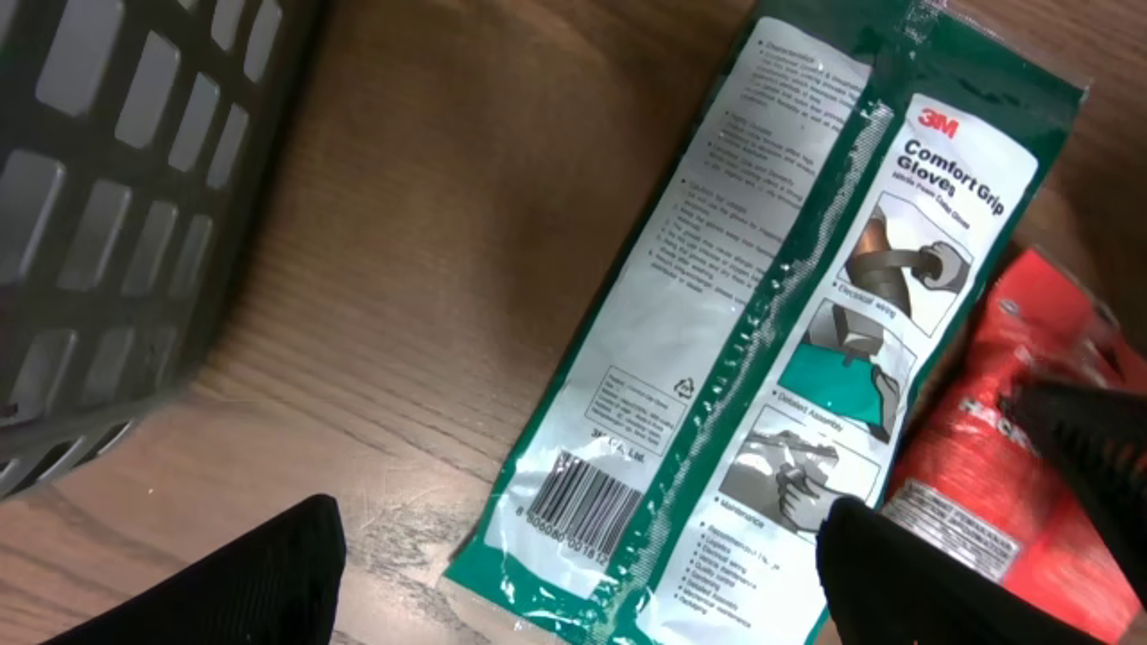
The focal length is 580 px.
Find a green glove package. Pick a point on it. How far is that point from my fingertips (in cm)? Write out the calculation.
Where the fingertips would meet: pixel (571, 530), depth ≈ 9.5 cm
Green glove package: pixel (873, 144), depth ≈ 23.0 cm
Ahead = object depth − fingertip depth = 23.0 − 9.5 = 13.5 cm
Right of the fingertips ≈ 11.9 cm
Down from the fingertips ≈ -10.5 cm
Straight-line distance = √(ahead² + right² + down²) = √(13.5² + 11.9² + (-10.5)²) = 20.8 cm
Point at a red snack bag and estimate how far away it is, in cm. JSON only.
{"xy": [981, 498], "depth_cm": 21.5}
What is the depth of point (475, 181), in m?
0.240
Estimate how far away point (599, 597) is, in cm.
22.5
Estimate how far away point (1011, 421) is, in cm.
21.8
